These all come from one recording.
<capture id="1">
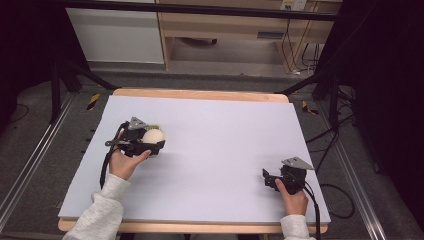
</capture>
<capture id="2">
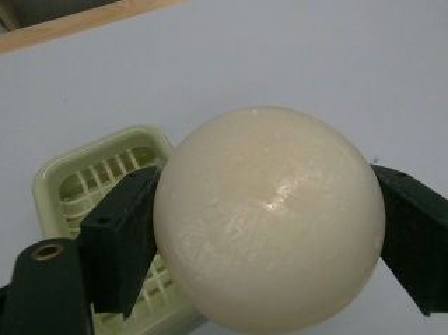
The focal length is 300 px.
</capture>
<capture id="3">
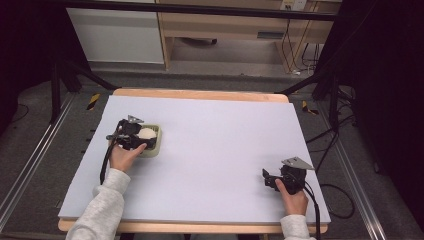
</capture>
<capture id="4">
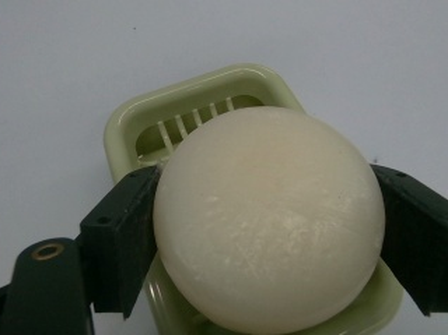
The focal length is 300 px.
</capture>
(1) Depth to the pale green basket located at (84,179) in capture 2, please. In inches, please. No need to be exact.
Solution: 8 inches.
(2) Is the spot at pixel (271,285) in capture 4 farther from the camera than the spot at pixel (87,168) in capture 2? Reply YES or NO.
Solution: NO.
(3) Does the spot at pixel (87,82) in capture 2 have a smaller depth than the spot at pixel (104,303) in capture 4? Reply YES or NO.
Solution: NO.
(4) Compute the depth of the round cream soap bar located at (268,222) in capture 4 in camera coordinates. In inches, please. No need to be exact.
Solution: 3 inches.
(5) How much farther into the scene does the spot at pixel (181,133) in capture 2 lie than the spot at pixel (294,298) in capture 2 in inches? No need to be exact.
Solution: 7 inches.
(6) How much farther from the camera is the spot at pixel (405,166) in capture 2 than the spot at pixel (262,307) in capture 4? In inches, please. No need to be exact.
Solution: 6 inches.
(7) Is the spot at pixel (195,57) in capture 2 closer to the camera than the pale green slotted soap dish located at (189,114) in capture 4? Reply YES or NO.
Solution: NO.
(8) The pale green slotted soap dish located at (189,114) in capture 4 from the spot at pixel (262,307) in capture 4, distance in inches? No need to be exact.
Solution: 4 inches.
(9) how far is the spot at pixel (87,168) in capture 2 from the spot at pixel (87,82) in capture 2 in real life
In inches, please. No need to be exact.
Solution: 4 inches.
